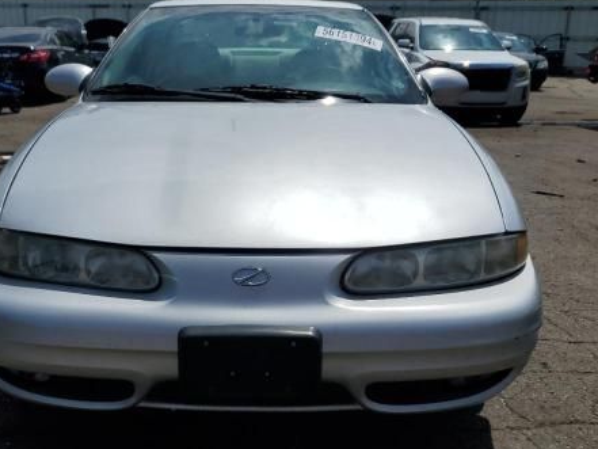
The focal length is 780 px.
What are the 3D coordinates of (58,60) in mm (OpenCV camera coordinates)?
(-4136, -2829, 13225)

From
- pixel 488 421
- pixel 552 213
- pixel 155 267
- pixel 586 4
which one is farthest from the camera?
pixel 586 4

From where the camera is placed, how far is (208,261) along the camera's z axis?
2101mm

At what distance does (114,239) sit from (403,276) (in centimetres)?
82

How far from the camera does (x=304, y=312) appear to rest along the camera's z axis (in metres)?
2.07

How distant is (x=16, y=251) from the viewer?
2.22m

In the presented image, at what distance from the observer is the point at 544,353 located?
3.47 metres

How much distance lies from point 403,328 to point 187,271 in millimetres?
600

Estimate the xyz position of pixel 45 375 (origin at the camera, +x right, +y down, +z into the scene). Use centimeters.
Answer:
(-73, 43, 219)

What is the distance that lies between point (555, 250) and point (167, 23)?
9.43 ft

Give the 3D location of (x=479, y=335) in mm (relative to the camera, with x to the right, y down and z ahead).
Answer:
(495, 307, 2167)

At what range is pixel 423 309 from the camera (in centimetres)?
214

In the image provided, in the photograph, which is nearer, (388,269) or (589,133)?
(388,269)

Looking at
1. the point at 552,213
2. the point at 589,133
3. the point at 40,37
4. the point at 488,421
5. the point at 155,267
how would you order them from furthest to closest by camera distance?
the point at 40,37
the point at 589,133
the point at 552,213
the point at 488,421
the point at 155,267

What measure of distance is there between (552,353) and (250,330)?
193cm

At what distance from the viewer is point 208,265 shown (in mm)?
2095

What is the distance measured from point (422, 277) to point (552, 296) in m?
2.22

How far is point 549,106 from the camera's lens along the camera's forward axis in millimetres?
15537

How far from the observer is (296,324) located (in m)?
2.05

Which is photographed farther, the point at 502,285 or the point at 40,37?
the point at 40,37

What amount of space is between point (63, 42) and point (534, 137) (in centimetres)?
869

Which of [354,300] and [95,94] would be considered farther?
[95,94]

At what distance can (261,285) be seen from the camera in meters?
2.08
